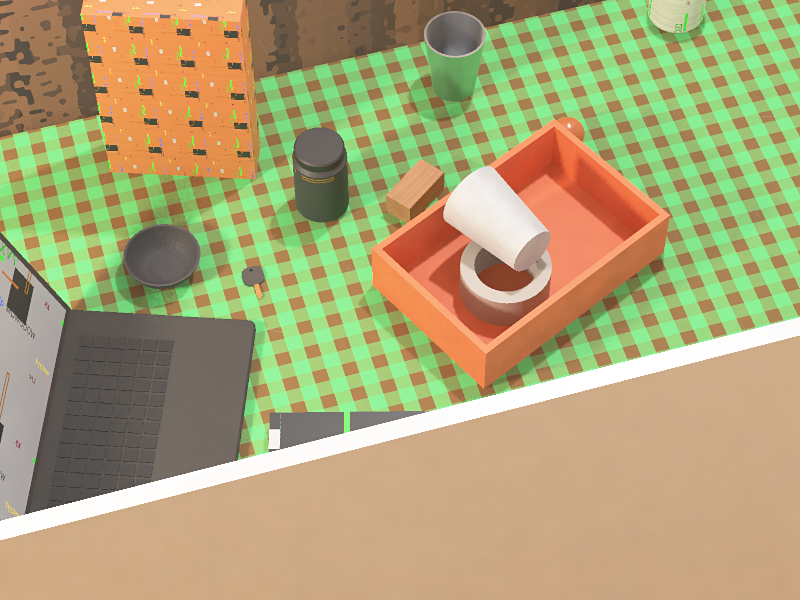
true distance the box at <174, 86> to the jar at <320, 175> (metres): 0.20
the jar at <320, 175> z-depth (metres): 2.54
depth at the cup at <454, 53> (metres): 2.74
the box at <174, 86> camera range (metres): 2.52
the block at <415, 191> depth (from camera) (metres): 2.60
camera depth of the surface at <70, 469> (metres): 2.41
